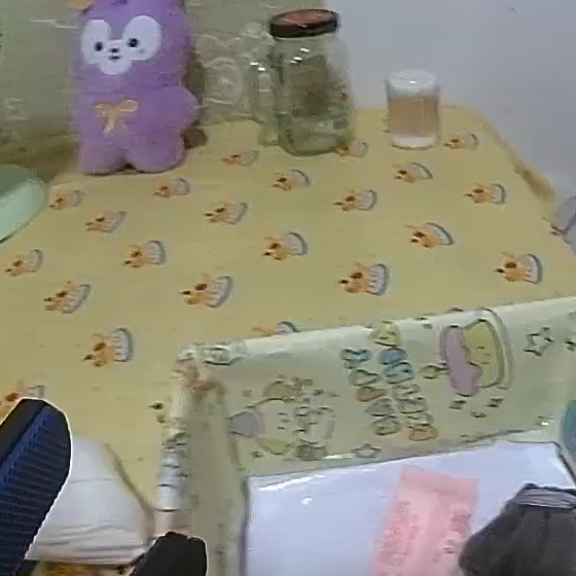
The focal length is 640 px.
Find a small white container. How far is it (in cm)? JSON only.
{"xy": [415, 107], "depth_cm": 63.6}
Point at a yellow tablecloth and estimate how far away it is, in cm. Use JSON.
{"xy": [232, 241], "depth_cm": 52.7}
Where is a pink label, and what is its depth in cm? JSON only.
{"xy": [417, 559], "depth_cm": 25.5}
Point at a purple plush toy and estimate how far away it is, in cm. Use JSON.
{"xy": [132, 86], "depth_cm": 61.5}
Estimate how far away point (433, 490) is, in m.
0.284
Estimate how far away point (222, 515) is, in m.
0.247
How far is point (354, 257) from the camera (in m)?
0.493
